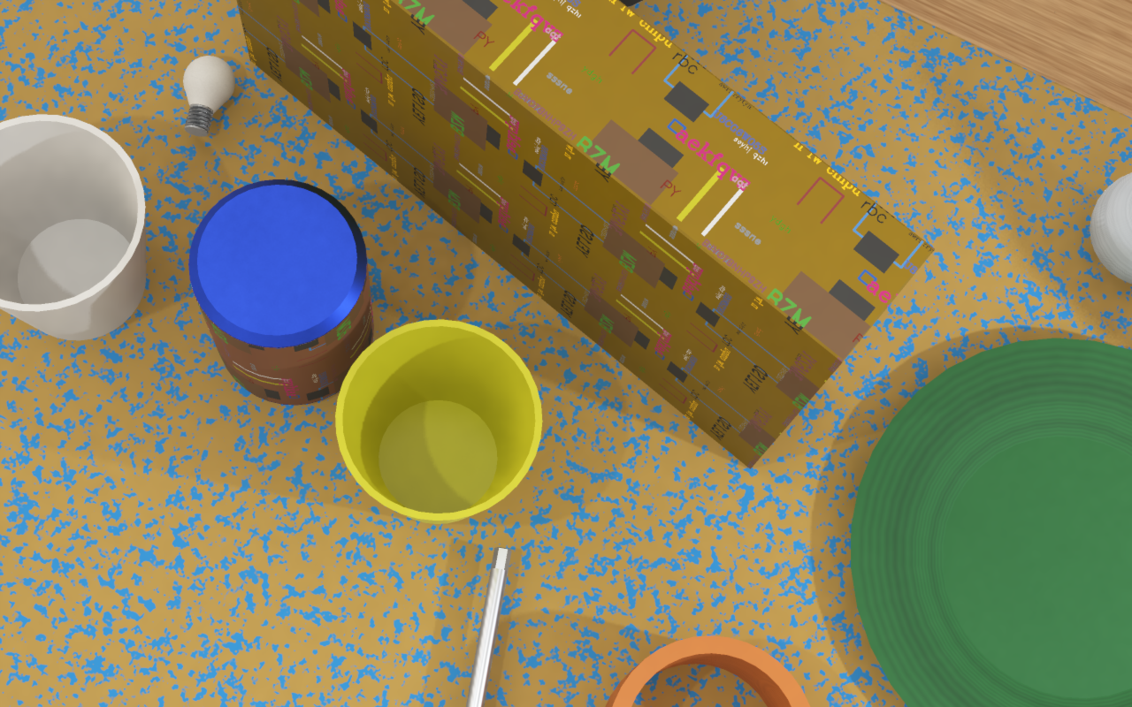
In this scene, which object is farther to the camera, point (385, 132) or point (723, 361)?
point (385, 132)

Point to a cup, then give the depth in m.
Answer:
[439, 420], 0.847 m

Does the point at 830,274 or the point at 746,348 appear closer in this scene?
the point at 830,274

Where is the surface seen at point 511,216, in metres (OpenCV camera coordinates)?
(-0.024, -0.061, 0.799)

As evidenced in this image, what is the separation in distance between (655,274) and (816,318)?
0.086 metres

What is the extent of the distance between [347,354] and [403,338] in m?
0.037

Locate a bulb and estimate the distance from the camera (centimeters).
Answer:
(206, 91), 86.3 centimeters

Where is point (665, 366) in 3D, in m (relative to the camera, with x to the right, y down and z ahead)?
(0.045, 0.006, 0.818)

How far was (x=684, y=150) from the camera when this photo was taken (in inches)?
26.85

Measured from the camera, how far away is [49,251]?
0.854 metres

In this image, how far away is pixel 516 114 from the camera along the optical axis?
695mm

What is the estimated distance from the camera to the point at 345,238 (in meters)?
0.756

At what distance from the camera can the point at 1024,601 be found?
84.5 cm

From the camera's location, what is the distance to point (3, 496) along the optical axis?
826mm

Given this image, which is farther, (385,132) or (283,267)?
(385,132)

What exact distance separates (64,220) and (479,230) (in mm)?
198

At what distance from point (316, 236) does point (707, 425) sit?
211 millimetres

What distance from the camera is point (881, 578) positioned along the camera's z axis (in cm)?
83.4

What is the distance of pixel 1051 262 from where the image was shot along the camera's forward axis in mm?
895
